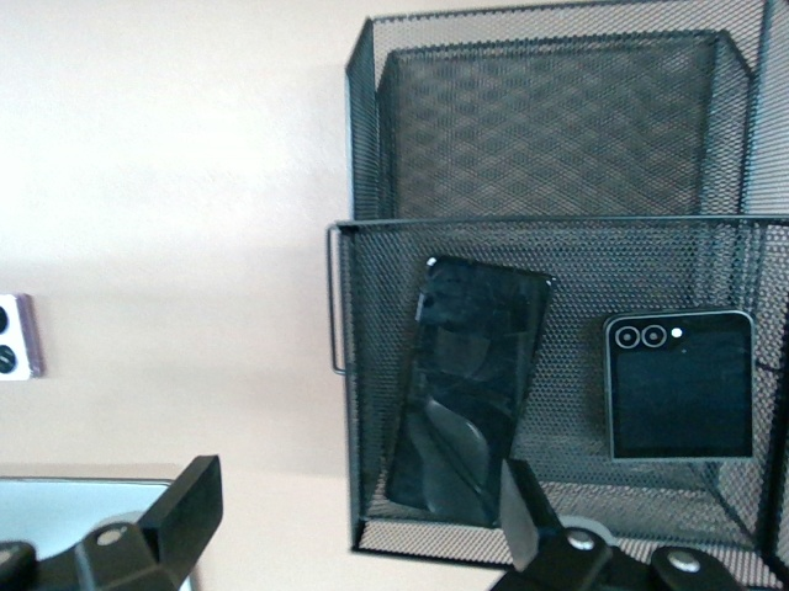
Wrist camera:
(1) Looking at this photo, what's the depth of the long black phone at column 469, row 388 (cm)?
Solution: 27.9 cm
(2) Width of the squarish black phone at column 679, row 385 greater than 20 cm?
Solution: No
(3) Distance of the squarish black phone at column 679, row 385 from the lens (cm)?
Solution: 25.1 cm
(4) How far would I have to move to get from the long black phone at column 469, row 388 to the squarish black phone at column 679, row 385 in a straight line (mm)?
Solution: 112 mm
